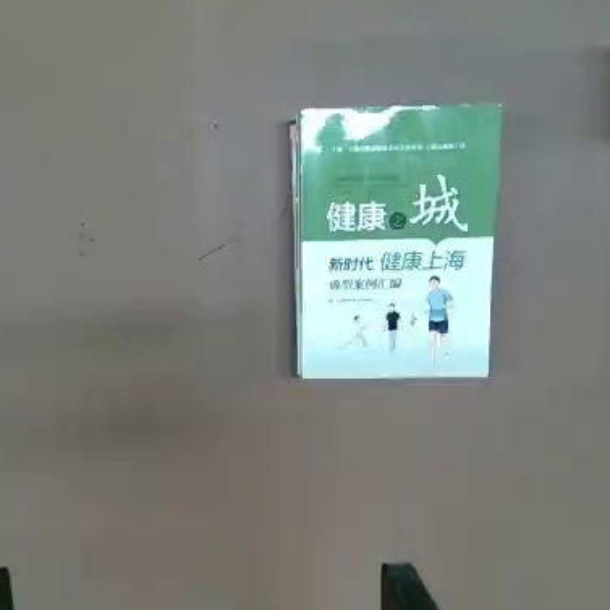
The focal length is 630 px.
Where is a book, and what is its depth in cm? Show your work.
Pixel: (393, 183)
Edges: (395, 107), (395, 377)
Size in the image = 377 − 107 = 270 px
Real size ≈ 23.9 cm
Distance from the camera = focal length × real size / size in the image = 630 × 23.9 / 270 = 55.8 cm
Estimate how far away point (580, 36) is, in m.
0.56
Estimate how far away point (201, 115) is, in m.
0.58
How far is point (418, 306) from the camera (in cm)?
57.2
